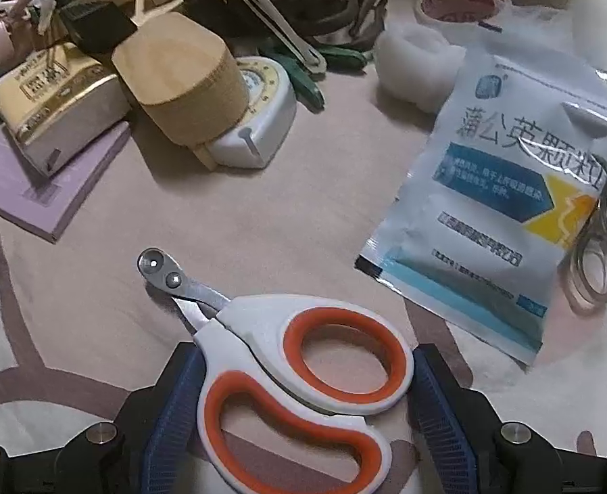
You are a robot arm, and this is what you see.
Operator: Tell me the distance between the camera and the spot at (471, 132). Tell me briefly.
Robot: Approximately 115 mm.
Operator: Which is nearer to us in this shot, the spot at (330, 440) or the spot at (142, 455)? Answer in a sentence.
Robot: I'd say the spot at (142, 455).
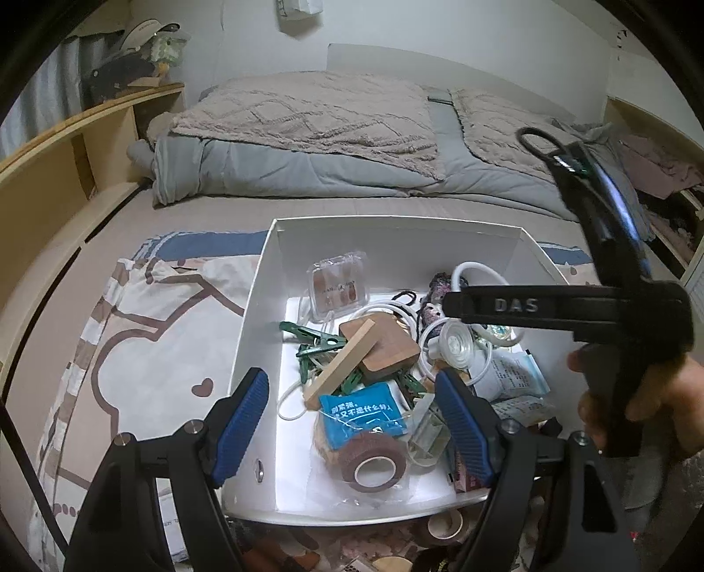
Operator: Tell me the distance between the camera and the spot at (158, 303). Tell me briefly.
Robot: Approximately 290 mm.
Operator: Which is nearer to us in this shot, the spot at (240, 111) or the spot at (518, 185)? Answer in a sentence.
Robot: I'd say the spot at (240, 111).
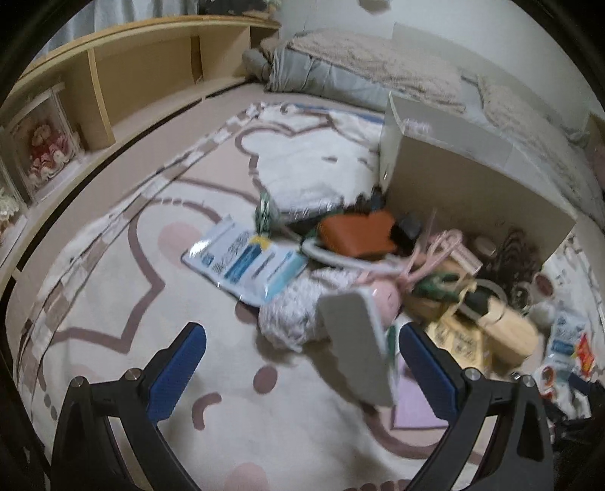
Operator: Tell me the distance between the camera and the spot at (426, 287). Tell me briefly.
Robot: Approximately 147 mm.
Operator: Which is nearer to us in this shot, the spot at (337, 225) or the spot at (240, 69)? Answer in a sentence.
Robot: I'd say the spot at (337, 225).
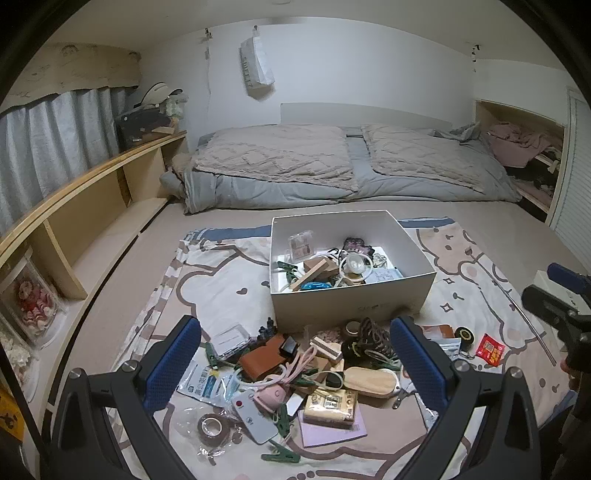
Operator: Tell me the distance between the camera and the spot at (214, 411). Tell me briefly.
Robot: Approximately 267 mm.
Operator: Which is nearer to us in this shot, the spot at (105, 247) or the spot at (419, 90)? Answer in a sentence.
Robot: I'd say the spot at (105, 247).
